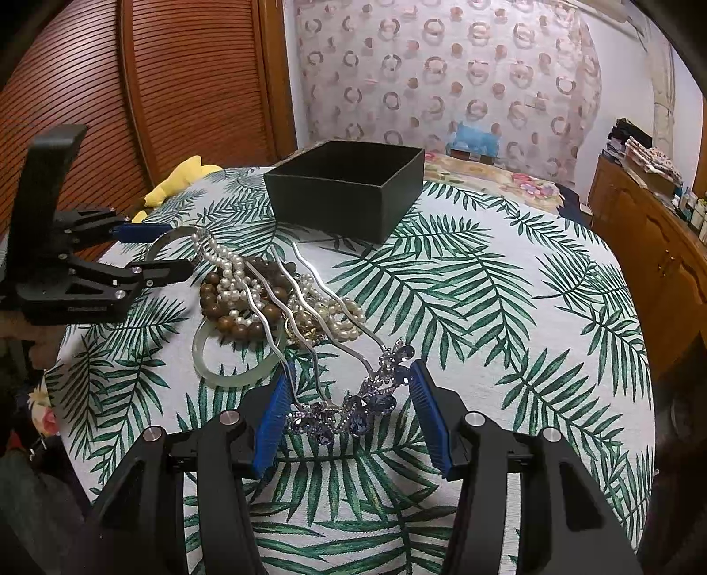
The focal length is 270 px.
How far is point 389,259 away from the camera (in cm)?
22.3

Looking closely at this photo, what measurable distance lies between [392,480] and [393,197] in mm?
208

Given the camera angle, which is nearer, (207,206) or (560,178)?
(207,206)

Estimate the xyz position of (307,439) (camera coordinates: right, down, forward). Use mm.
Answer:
(-23, 74, 129)

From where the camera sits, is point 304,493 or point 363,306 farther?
point 363,306

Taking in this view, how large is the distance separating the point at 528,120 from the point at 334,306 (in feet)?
6.755

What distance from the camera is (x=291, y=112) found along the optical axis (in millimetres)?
1916

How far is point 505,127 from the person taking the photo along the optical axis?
4.641 ft

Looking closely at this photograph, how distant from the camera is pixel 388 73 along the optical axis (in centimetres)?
147.4

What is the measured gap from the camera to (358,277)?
8.29 inches

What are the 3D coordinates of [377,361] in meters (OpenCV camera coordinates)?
(0.015, 0.037, 0.160)

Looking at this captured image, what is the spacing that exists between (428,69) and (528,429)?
2.126m

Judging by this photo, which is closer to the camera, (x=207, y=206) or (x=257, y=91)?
(x=207, y=206)

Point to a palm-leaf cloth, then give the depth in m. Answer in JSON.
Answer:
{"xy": [508, 310], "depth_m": 0.177}

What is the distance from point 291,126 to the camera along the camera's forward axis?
1.999 meters

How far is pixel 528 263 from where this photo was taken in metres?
0.210

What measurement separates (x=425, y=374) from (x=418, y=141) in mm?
2138

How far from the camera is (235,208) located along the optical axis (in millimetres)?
321
